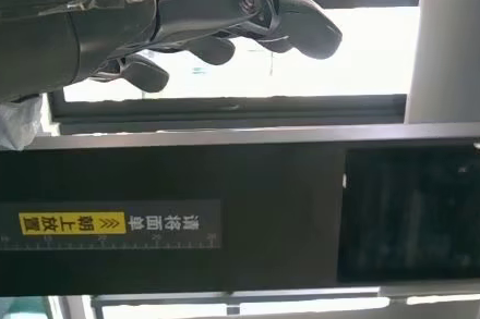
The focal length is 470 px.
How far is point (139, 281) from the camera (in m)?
0.439
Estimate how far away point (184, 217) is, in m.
0.416
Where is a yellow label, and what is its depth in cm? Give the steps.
Position in the image: (42, 223)
Endpoints: (20, 224), (124, 224)
Size in pixels = 124 - 20 = 104 px
Actual size ≈ 9.4 cm
Distance from the camera = focal length × actual size / size in pixels = 470 × 9.4 / 104 = 42.5 cm
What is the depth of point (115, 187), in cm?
40.5
